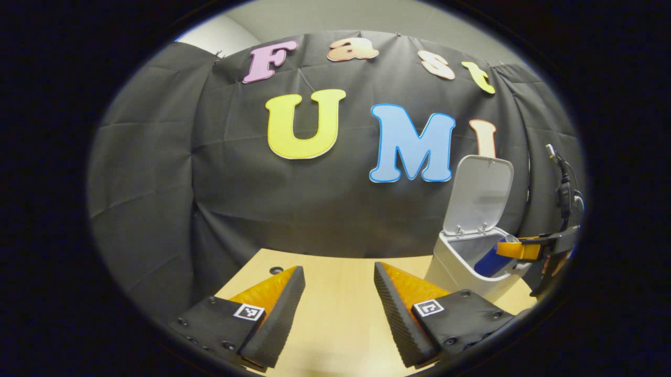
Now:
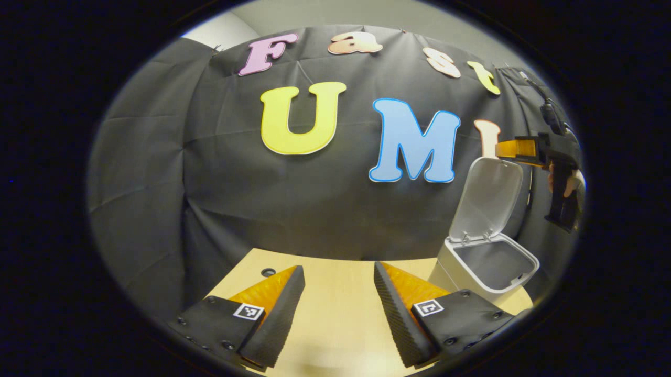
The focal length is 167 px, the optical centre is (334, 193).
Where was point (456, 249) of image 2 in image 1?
[451, 242]
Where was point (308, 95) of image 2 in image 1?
[310, 102]
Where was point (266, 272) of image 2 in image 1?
[274, 270]
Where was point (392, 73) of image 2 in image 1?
[389, 78]
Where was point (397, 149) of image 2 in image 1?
[395, 151]
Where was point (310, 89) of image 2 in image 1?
[312, 96]
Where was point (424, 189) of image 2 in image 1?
[423, 188]
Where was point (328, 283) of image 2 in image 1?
[333, 281]
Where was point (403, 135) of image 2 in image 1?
[401, 138]
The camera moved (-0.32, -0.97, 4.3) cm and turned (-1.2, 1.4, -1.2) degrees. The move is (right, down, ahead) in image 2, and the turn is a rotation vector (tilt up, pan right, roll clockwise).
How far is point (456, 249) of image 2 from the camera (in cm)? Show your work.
In image 1: (451, 242)
Lens distortion: too large to triangulate
Estimated depth ≈ 28.3 cm
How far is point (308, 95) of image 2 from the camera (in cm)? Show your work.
In image 1: (310, 102)
Lens distortion: too large to triangulate
Estimated depth ≈ 54.7 cm
